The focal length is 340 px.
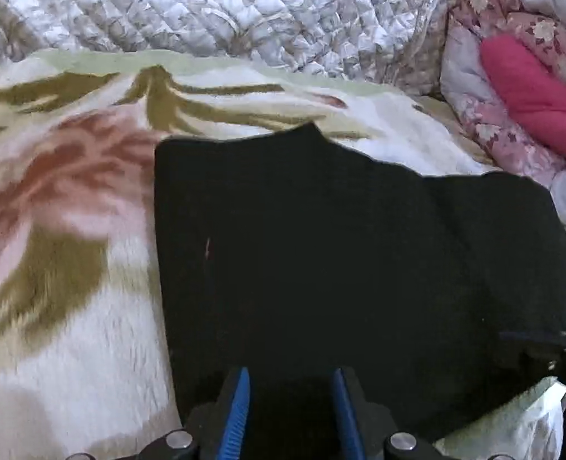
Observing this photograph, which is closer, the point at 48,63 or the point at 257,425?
the point at 257,425

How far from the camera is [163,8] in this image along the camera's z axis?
0.360 metres

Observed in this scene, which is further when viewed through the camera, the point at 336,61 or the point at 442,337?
the point at 336,61

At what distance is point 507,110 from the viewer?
1.540 feet

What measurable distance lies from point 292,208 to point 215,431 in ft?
0.435

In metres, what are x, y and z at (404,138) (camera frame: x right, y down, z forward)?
(0.145, -0.114, 0.386)

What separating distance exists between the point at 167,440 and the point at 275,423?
0.168 feet

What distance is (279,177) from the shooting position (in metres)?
0.207

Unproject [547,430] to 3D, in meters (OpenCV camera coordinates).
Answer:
(0.196, 0.136, 0.161)

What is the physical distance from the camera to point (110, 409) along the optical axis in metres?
0.099

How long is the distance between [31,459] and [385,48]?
0.626 meters

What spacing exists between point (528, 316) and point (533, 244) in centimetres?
9.0

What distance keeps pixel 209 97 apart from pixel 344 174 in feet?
0.565

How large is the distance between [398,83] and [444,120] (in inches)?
5.32

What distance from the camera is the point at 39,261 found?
0.134 m

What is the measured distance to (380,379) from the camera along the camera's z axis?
0.436 feet

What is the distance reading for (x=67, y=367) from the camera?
0.341 feet

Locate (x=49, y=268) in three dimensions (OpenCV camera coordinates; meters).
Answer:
(-0.109, 0.014, 0.132)

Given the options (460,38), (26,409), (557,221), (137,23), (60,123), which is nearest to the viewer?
(26,409)

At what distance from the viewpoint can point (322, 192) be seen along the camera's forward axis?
8.26 inches

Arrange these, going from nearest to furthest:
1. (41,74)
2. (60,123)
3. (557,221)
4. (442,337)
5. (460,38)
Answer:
(442,337) < (60,123) < (41,74) < (557,221) < (460,38)

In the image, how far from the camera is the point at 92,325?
120 millimetres

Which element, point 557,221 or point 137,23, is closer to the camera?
point 557,221
